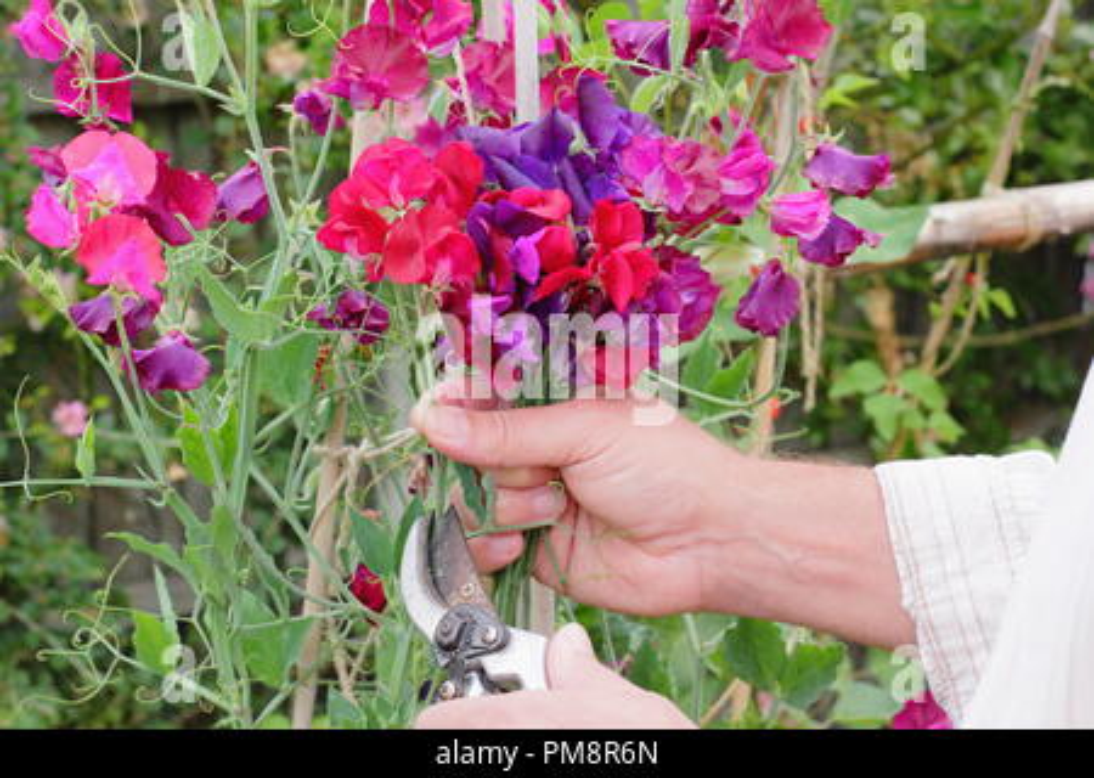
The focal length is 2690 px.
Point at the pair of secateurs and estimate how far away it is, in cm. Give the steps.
Position in the image: (465, 616)
Opposite edges: (414, 523), (506, 691)
Size in pixels = √((506 - 414)² + (691 - 523)²) = 192 px
Physical size ≈ 9.6 cm
Depth = focal length × physical size / size in pixels = 2690 × 9.6 / 192 = 134.5 cm
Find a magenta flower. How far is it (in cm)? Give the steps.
Position in the image: (378, 66)
Opposite edges: (331, 71), (426, 64)
Size in pixels = √((426 - 331)² + (71 - 64)²) = 95 px
Physical size ≈ 4.8 cm
Depth = focal length × physical size / size in pixels = 2690 × 4.8 / 95 = 135.9 cm
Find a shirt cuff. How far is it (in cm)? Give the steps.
Position in the image: (961, 555)
Opposite edges: (951, 718), (971, 458)
Size in pixels = √((971 - 951)² + (718 - 458)²) = 261 px
Physical size ≈ 15.3 cm
Depth = focal length × physical size / size in pixels = 2690 × 15.3 / 261 = 157.7 cm
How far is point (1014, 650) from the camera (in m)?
1.079
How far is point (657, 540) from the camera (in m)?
1.548
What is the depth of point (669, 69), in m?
1.405
